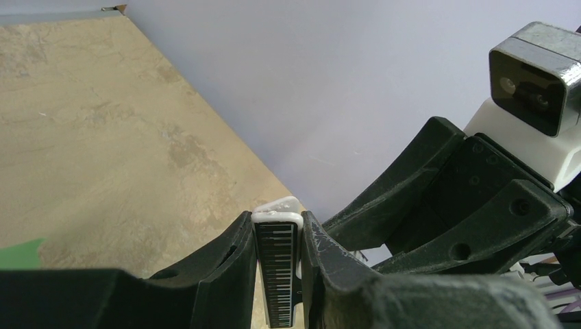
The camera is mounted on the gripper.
Input: If I'm looking through this camera, how far away is point 157,57? Measure in meters.
Output: The range from the camera to point 157,57 is 0.617m.
Input: From the camera's point of view, which is nearer: point 549,120 or point 167,213?
Output: Comparing point 549,120 with point 167,213, the nearer to the camera is point 549,120.
Input: How much greater is the camera distance to point 363,162 than to point 221,227? Measure in meters.
Output: The depth of point 363,162 minus the depth of point 221,227 comes out to 0.133m.
Input: Please report the distance between the lens and point 257,195. Measure in meters.
Output: The z-distance from the camera to point 257,195 is 0.624m.
Input: Can you measure point 270,16 to point 221,227? Measure in meters.
Output: The vector from point 270,16 to point 221,227 has a length of 0.408m.
